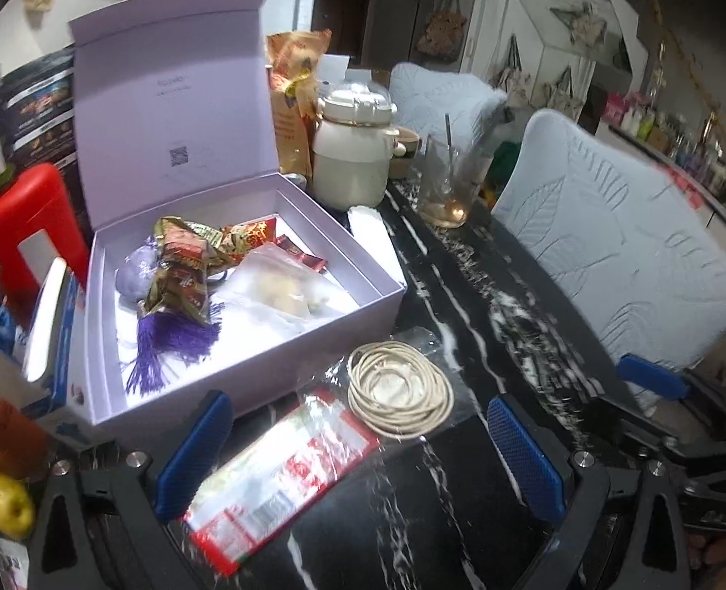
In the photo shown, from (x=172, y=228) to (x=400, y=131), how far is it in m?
0.40

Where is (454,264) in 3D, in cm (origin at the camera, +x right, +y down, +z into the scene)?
(10.3, -3.4, 33.8)

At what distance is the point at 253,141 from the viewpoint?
0.967 feet

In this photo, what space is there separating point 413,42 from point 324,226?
3084 millimetres

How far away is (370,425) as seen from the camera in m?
0.18

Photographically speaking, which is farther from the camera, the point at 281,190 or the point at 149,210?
the point at 281,190

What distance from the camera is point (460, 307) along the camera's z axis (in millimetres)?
291

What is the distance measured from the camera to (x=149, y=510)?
43mm

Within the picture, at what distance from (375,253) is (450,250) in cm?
11.4

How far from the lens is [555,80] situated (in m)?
1.54

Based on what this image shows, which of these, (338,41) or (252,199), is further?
(338,41)

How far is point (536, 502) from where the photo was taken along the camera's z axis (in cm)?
6.3

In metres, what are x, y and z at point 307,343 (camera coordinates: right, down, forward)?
(-0.033, 0.029, 0.182)

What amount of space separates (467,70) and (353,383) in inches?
79.03

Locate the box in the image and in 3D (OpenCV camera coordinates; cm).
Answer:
[374,285], at (0.9, -0.7, 24.1)

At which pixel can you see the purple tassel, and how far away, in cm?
[171,348], 20.7 cm

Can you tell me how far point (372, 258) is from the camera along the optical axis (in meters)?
0.23

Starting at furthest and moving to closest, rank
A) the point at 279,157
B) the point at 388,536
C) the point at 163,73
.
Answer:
the point at 279,157, the point at 163,73, the point at 388,536

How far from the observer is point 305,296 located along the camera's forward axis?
24.5 cm
